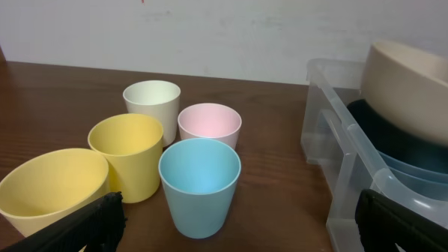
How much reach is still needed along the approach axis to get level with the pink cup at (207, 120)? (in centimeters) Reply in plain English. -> Depth-wise, along the approach, the pink cup at (207, 120) lies in front of the fingers by 22.8 centimeters.
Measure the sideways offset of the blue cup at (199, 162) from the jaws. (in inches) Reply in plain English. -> To line the gripper up with the blue cup at (199, 162), it needs to move 1.6 inches left.
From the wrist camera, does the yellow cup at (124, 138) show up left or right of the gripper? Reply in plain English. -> To bring the tool in line with the yellow cup at (124, 138), nudge it left.
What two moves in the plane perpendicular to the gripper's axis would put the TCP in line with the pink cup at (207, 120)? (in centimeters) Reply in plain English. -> The in-plane displacement from the gripper axis to the pink cup at (207, 120) amounts to 3.8 centimeters left and 7.8 centimeters down.
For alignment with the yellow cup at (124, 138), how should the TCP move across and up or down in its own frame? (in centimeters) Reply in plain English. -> In the gripper's own frame, pointing the fingers straight at the yellow cup at (124, 138) calls for a shift of 13.5 centimeters left and 8.1 centimeters down.
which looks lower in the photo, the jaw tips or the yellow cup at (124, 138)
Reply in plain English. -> In the photo, the jaw tips appear lower than the yellow cup at (124, 138).
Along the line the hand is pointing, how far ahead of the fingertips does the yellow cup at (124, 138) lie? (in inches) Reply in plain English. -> The axial distance from the jaws to the yellow cup at (124, 138) is 7.2 inches.
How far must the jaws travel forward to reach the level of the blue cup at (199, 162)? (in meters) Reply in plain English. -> Along where the gripper points, the separation between its tips and the blue cup at (199, 162) is 0.152 meters.
